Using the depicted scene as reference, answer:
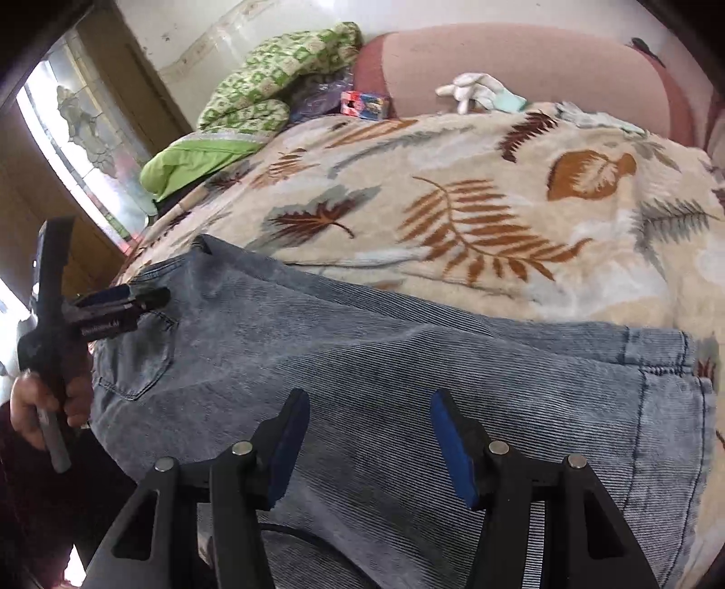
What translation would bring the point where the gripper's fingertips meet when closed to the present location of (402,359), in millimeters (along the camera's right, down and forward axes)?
(16, -17, 5)

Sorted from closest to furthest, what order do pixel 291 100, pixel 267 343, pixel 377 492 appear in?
1. pixel 377 492
2. pixel 267 343
3. pixel 291 100

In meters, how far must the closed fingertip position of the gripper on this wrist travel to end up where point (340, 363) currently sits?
0.02

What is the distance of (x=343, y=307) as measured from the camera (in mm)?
178

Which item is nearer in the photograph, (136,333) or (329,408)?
(329,408)

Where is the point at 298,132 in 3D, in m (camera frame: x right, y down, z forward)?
(-0.153, -0.413, 0.500)

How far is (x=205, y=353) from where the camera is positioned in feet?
0.66

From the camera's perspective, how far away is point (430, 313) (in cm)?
15.8

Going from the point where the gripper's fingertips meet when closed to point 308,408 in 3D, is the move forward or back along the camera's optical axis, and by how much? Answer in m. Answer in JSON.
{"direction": "back", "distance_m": 0.019}

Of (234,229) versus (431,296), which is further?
(234,229)

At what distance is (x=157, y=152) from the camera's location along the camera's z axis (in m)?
0.74

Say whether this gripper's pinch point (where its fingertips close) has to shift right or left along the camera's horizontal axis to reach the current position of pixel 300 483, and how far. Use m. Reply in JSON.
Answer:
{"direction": "left", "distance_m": 0.033}

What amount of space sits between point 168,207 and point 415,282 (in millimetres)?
665

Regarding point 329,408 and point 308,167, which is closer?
point 329,408

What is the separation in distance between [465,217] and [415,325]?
0.12 m

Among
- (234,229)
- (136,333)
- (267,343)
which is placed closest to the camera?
(267,343)

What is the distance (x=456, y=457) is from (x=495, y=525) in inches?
1.25

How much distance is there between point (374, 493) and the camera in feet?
0.36

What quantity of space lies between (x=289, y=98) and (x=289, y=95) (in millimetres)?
11

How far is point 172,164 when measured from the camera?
48.0cm

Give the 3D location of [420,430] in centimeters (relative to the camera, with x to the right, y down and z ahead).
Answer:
(2.4, 5.0, 11.7)

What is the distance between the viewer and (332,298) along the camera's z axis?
0.19 metres

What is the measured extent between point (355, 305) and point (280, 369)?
6.2 centimetres

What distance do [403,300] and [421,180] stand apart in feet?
0.56

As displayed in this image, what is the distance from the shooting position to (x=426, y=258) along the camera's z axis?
0.620 ft

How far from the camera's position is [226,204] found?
1.380 feet

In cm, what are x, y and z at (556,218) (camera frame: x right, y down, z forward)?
(15.7, -8.4, 18.2)
